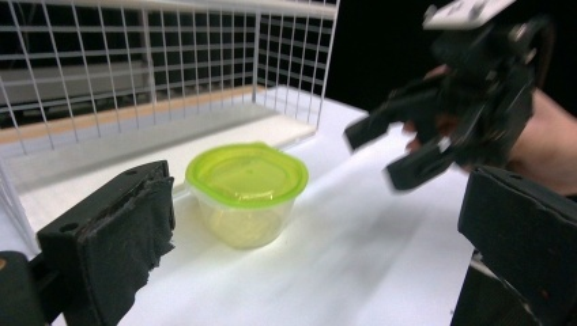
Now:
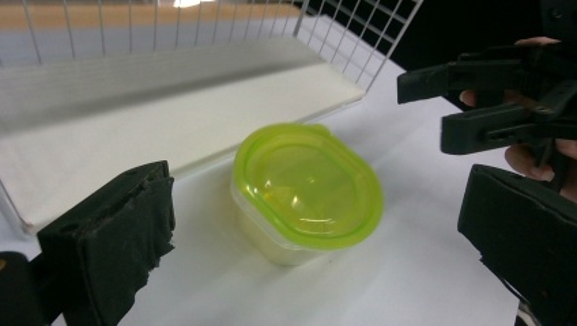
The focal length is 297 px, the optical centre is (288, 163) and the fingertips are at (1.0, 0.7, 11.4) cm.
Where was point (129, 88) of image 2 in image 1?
[118, 154]
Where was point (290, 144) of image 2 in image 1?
[232, 158]
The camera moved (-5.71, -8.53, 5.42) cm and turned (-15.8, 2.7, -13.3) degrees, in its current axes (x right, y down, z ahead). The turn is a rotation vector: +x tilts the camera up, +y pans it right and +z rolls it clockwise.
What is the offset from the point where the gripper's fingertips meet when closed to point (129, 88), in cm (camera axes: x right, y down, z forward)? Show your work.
Match in image 1: (118, 154)
Lens distortion: small
With the camera's turn undone = (118, 154) rotated by (15.8, -2.7, 13.3) degrees = (104, 23)
Shift in y = 23 − 88 = -65 px
Pixels from centre = 23 − 163 = -140 px
Depth = (focal length × move down − pixels from centre × move ahead) / shift = (297 × (-8.53) − (-140) × 5.42) / (-65) = (-2533.41 − (-758.8)) / (-65) = -1774.61 / (-65) = 27.3 cm
Right of the camera = (x − centre x) × depth / focal length = (129 − 288) × 27.3 / 297 = -14.6 cm
Down from the camera = (y − centre y) × depth / focal length = (88 − 163) × 27.3 / 297 = -6.9 cm
From the fingertips = (right, down, depth) − fingertips = (-14.6, -6.9, 27.3) − (1.0, 0.7, 11.4) = (-15.6, -7.6, 15.9) cm
Between the fingers? no
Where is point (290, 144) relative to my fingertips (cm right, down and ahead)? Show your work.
Match in image 1: (232, 158)
Lens distortion: small
With the camera's turn undone = (232, 158) rotated by (15.8, -2.7, 13.3) degrees = (227, 58)
Shift in y = 58 − 144 = -86 px
Pixels from centre = 58 − 163 = -105 px
Depth = (focal length × move down − pixels from centre × move ahead) / shift = (297 × (-8.53) − (-105) × 5.42) / (-86) = (-2533.41 − (-569.1)) / (-86) = -1964.31 / (-86) = 22.8 cm
Right of the camera = (x − centre x) × depth / focal length = (290 − 288) × 22.8 / 297 = 0.2 cm
Down from the camera = (y − centre y) × depth / focal length = (144 − 163) × 22.8 / 297 = -1.5 cm
From the fingertips = (right, down, depth) − fingertips = (0.2, -1.5, 22.8) − (1.0, 0.7, 11.4) = (-0.8, -2.2, 11.4) cm
Between the fingers? no
